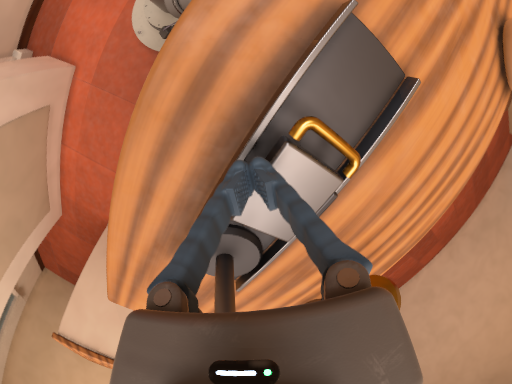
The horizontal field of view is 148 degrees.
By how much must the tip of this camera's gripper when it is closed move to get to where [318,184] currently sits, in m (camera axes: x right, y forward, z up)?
(0.065, 0.013, -0.009)

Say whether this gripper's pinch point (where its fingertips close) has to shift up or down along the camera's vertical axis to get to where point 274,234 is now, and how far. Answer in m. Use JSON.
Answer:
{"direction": "down", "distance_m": 0.064}

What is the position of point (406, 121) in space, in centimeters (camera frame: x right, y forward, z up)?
(20.9, 20.8, 9.8)

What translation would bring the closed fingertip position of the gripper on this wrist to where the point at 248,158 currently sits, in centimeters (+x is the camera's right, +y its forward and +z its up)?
(-0.4, 3.6, 2.0)

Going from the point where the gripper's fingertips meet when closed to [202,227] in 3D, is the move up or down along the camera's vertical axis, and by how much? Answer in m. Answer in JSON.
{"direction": "down", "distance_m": 0.037}

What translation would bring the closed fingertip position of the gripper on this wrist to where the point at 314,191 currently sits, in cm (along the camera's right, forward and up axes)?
(6.3, 1.7, -1.6)

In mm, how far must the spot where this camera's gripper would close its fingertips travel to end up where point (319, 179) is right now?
66

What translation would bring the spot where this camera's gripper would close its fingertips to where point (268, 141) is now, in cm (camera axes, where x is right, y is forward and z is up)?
(1.7, 2.8, 3.7)

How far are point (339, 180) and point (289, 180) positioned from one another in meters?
0.054

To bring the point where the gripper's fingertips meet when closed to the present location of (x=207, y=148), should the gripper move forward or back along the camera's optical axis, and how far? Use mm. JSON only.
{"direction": "forward", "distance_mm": 33}

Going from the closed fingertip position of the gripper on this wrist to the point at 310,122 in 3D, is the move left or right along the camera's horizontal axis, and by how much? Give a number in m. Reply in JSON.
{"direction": "right", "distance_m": 0.048}

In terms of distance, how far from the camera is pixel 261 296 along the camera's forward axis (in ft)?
1.304

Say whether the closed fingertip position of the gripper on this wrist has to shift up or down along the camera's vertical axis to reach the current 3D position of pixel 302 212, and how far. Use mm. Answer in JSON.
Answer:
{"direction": "down", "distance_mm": 27}

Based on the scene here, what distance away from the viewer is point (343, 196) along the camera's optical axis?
26.6 centimetres

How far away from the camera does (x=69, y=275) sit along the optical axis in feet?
5.834

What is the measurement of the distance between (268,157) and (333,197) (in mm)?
82

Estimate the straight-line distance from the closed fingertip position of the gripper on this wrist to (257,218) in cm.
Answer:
5.2

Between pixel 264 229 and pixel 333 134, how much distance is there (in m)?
0.121

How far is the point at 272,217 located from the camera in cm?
20.5

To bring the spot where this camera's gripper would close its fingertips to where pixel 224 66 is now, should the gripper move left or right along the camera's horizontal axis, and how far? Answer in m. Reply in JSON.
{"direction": "left", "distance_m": 0.026}
